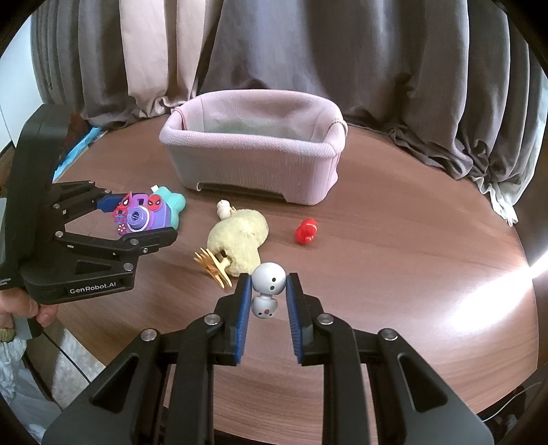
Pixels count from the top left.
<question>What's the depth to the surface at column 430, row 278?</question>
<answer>About 21.1cm</answer>
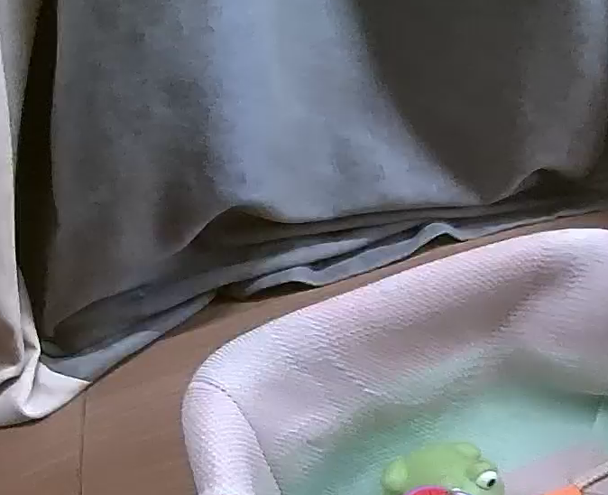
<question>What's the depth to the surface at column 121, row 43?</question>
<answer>About 29.3cm</answer>
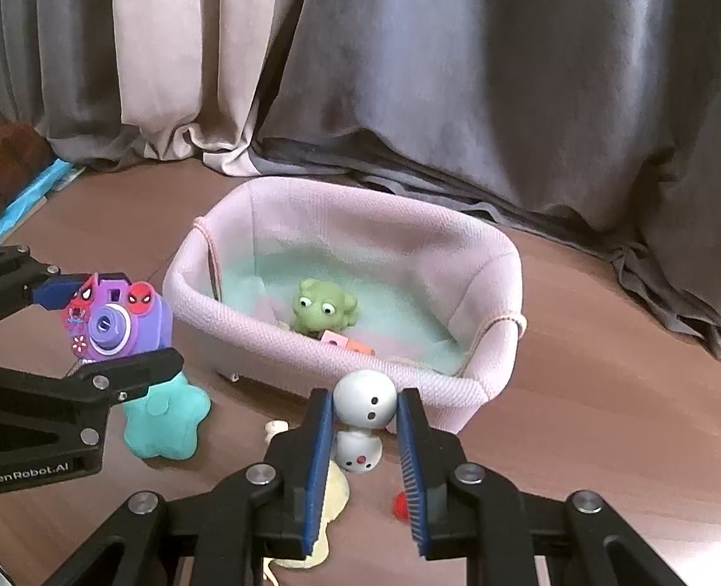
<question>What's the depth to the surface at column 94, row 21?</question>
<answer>About 38.1cm</answer>
